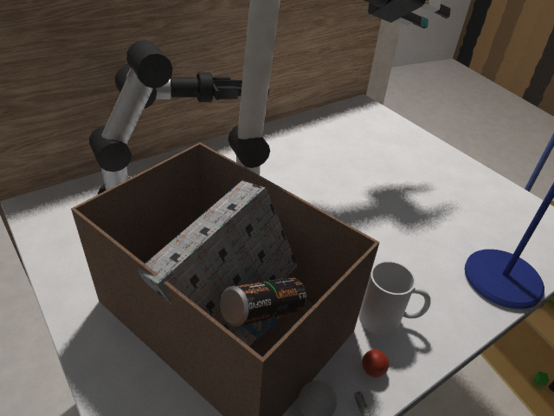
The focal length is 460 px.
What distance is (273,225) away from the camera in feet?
2.318

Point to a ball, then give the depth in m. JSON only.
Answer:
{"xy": [375, 363], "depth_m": 0.719}

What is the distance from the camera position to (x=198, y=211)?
927 millimetres

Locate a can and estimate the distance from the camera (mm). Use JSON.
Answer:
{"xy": [261, 301], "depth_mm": 610}

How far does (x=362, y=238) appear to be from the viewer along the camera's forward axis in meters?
0.681

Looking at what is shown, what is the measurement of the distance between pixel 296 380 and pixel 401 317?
0.235 meters

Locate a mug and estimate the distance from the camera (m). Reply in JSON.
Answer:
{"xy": [388, 305], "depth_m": 0.752}

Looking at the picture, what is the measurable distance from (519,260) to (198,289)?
0.686m

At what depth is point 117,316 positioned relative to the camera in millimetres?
794

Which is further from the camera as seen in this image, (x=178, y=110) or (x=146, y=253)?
(x=178, y=110)

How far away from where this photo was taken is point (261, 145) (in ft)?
3.088

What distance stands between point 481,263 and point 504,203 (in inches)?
10.38

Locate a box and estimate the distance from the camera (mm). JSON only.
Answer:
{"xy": [224, 250], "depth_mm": 647}

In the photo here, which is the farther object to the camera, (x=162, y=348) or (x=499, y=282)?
(x=499, y=282)

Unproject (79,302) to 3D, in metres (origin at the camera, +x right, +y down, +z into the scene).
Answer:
(-0.355, 0.169, 0.821)

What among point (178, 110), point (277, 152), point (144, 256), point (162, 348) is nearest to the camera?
point (162, 348)

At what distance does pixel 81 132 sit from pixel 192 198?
345 mm

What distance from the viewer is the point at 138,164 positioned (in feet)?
3.773

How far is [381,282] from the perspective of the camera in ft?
2.697

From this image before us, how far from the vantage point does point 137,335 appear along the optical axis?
2.531ft

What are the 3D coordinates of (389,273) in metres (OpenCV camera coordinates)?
(0.199, 0.115, 0.804)
